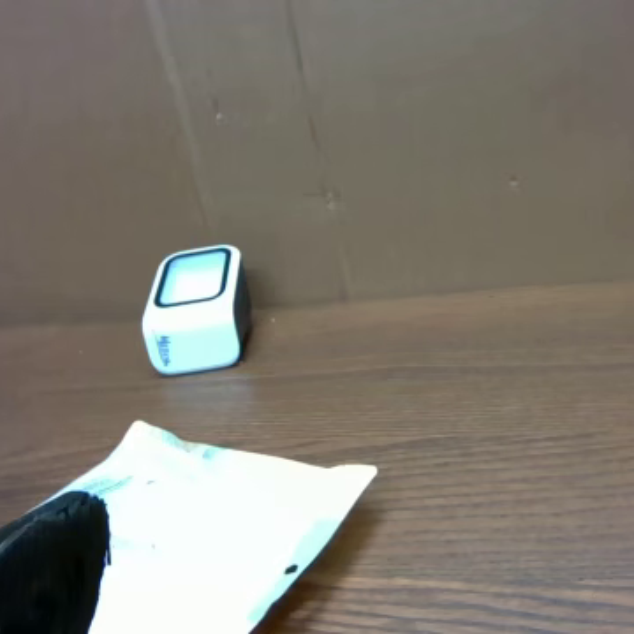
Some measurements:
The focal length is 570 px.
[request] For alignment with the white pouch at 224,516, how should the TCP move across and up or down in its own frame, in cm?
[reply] 9.3 centimeters to the left / 17.3 centimeters down
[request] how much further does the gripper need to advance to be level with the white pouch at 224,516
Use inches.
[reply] 7.1 inches
